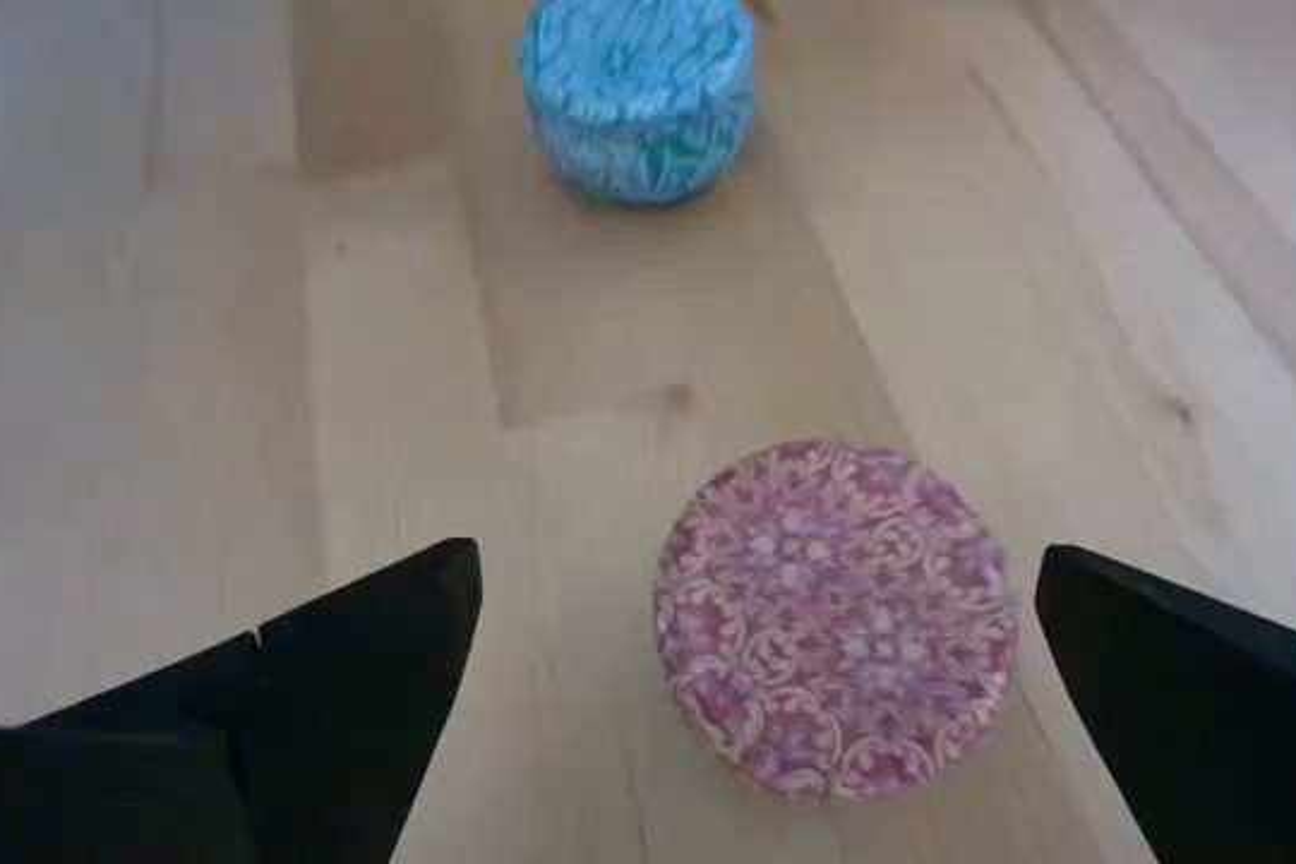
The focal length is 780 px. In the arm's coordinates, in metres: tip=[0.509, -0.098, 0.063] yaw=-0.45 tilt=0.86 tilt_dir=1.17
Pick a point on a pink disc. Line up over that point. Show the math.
Pink disc: at (834, 603)
Where the gripper would land: (754, 624)
Gap right in the picture ~ 0.014 m
Gap up in the picture ~ 0.003 m
Picture right, in the arm's axes = (cos(yaw), sin(yaw)) = (cos(-0.45), sin(-0.45)) = (0.900, -0.435)
Picture up, in the arm's axes = (-sin(yaw), cos(yaw)) = (0.435, 0.900)
Move = gap right * picture right + gap up * picture up = 0.014 * (0.900, -0.435) + 0.003 * (0.435, 0.900) = (0.014, -0.003) m
Target = tip + move = (0.509, -0.098) + (0.014, -0.003) = (0.523, -0.101) m
Length of the move = sqrt(0.014**2 + (-0.003)**2) = 0.014 m
Lined up to begin with (within 0.02 m)? 0.014 < 0.02, so yes
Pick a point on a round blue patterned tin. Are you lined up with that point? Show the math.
Round blue patterned tin: at (632, 63)
Where the gripper would land: (754, 624)
Gap right in the picture ~ -0.024 m
Gap up in the picture ~ 0.142 m
Picture right, in the arm's axes = (cos(yaw), sin(yaw)) = (cos(-0.45), sin(-0.45)) = (0.900, -0.435)
Picture up, in the arm's axes = (-sin(yaw), cos(yaw)) = (0.435, 0.900)
Move = gap right * picture right + gap up * picture up = -0.024 * (0.900, -0.435) + 0.142 * (0.435, 0.900) = (0.040, 0.138) m
Target = tip + move = (0.509, -0.098) + (0.040, 0.138) = (0.549, 0.040) m
Length of the move = sqrt(0.040**2 + 0.138**2) = 0.144 m
Lined up (within 0.02 m)? 0.144 >= 0.02, so no
